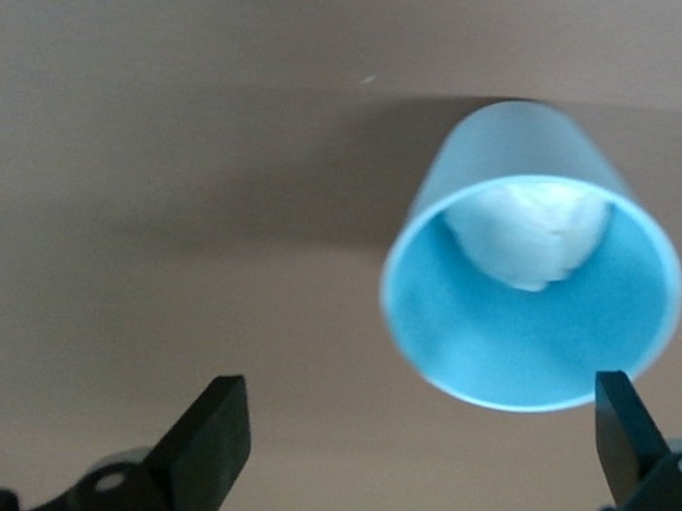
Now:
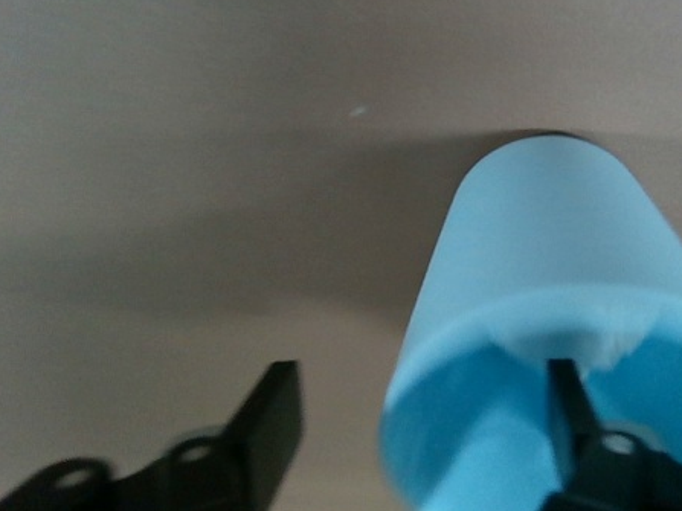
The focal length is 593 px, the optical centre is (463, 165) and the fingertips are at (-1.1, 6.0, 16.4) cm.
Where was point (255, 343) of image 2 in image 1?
[270, 279]
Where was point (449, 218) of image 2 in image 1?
[432, 168]
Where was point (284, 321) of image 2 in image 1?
[296, 258]
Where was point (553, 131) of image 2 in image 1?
[522, 99]
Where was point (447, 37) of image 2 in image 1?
[441, 22]
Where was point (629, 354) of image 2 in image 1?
[574, 267]
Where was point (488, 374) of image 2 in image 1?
[464, 288]
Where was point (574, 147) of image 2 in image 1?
[539, 110]
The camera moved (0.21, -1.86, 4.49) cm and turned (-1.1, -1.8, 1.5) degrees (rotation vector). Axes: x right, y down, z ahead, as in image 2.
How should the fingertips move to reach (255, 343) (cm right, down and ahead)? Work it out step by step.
In image 1: (270, 279)
Lens distortion: small
Corrected for the turn = (270, 279) rotated by (1.1, 1.8, -1.5) degrees = (294, 271)
Shift in y = 271 - 343 = -72 px
Pixels from centre = 271 - 165 = 106 px
Depth = (focal length * move down - pixels from centre * move ahead) / shift = (593 * (-1.86) - 106 * 4.49) / (-72) = (-1102.98 - 475.94) / (-72) = -1578.92 / (-72) = 21.9 cm
Right of the camera = (x - centre x) * depth / focal length = (255 - 463) * 21.9 / 593 = -7.7 cm
Down from the camera = (y - centre y) * depth / focal length = (343 - 165) * 21.9 / 593 = 6.6 cm
From the fingertips = (right, down, depth) - fingertips = (-7.7, 6.6, 21.9) - (-1.1, 6.0, 16.4) = (-6.6, 0.6, 5.5) cm
Would the fingertips close on that exact spot? no
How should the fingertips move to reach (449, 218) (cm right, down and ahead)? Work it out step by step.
In image 1: (432, 168)
Lens distortion: small
Corrected for the turn = (432, 168) rotated by (1.1, 1.8, -1.5) degrees = (451, 157)
Shift in y = 157 - 218 = -61 px
Pixels from centre = 157 - 165 = -8 px
Depth = (focal length * move down - pixels from centre * move ahead) / shift = (593 * (-1.86) - (-8) * 4.49) / (-61) = (-1102.98 - (-35.92)) / (-61) = -1067.06 / (-61) = 17.5 cm
Right of the camera = (x - centre x) * depth / focal length = (449 - 463) * 17.5 / 593 = -0.4 cm
Down from the camera = (y - centre y) * depth / focal length = (218 - 165) * 17.5 / 593 = 1.6 cm
From the fingertips = (right, down, depth) - fingertips = (-0.4, 1.6, 17.5) - (-1.1, 6.0, 16.4) = (0.7, -4.4, 1.1) cm
Would the fingertips close on that exact spot? no
